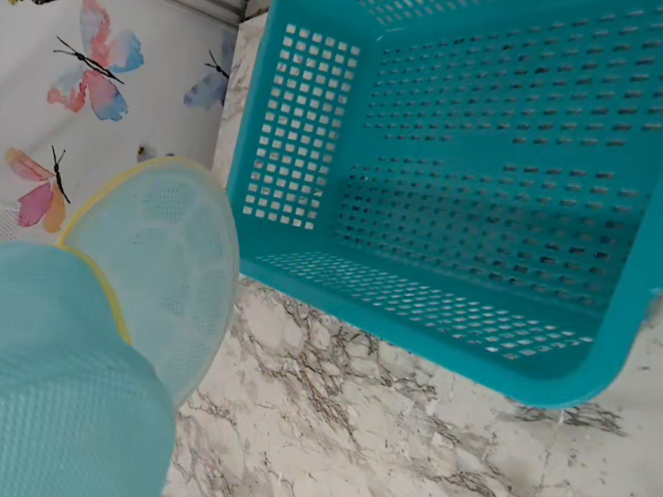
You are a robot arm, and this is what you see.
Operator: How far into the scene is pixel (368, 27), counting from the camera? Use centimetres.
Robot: 54.8
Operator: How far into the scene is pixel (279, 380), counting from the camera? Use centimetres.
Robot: 58.9
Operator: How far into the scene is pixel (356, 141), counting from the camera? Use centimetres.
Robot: 56.2
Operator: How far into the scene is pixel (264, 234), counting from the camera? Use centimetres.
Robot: 53.3
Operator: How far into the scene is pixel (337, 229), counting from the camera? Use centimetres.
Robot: 55.9
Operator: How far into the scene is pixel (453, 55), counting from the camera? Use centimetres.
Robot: 50.2
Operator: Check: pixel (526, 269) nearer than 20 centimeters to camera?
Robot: No
